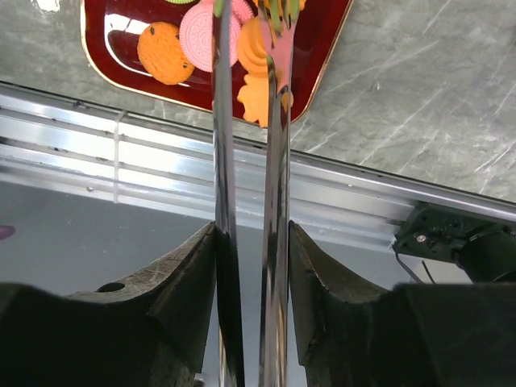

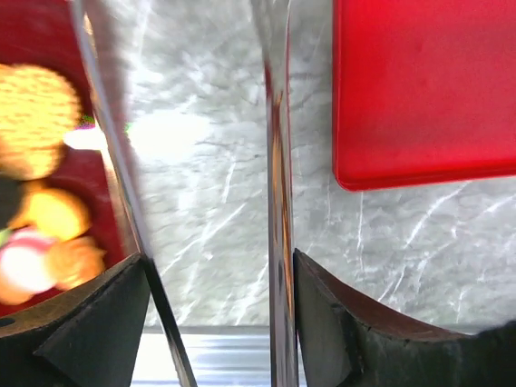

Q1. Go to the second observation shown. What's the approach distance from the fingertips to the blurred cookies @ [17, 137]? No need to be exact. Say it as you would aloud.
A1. Nine centimetres

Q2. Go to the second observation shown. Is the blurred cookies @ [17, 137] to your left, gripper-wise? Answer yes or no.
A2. Yes

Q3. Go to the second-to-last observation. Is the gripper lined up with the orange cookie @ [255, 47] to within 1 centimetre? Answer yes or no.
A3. No

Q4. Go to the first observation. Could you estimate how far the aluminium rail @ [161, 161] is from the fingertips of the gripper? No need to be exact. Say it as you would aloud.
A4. Eighteen centimetres

